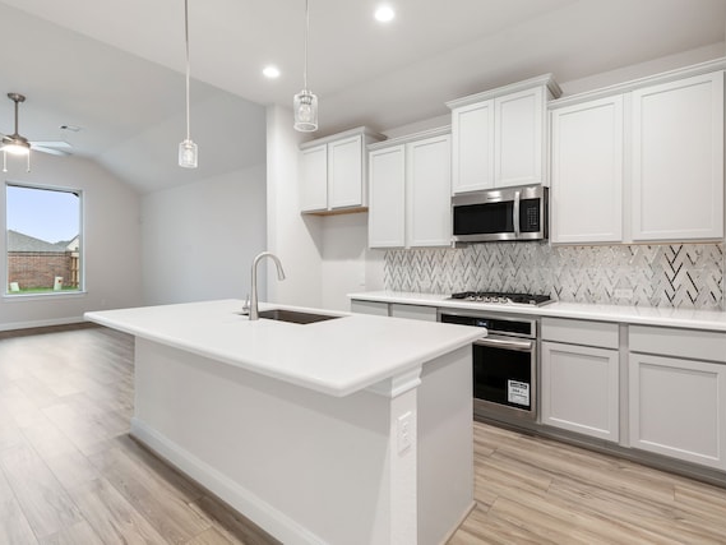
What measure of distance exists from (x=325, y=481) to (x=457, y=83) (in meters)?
3.22

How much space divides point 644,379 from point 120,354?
5.58m

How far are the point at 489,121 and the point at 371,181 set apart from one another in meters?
1.27

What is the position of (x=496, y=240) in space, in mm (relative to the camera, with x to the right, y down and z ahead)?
(1055, -252, 3088)

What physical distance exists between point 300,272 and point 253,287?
2.14 metres

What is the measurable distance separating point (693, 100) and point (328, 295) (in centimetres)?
356

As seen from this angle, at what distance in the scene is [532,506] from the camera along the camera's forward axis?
6.52 feet

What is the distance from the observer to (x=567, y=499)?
80.4 inches

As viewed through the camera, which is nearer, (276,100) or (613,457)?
(613,457)

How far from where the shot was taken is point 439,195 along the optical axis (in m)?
3.52

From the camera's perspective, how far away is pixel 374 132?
4160 mm

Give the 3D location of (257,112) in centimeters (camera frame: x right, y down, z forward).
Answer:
(-125, -188, 456)

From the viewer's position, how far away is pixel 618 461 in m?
2.45

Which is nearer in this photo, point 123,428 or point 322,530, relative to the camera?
point 322,530

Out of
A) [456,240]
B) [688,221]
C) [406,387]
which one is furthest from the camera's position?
[456,240]

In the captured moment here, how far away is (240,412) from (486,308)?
186 centimetres

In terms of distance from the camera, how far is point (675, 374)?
7.37ft

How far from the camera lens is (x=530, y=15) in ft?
8.59

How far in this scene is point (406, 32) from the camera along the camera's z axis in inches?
112

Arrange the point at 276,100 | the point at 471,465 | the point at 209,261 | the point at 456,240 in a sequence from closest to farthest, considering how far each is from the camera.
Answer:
the point at 471,465 < the point at 456,240 < the point at 276,100 < the point at 209,261

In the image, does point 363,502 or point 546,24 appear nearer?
point 363,502

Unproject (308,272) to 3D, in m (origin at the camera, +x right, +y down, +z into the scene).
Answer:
(-0.64, 0.00, 4.48)

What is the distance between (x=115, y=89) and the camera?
14.5 feet
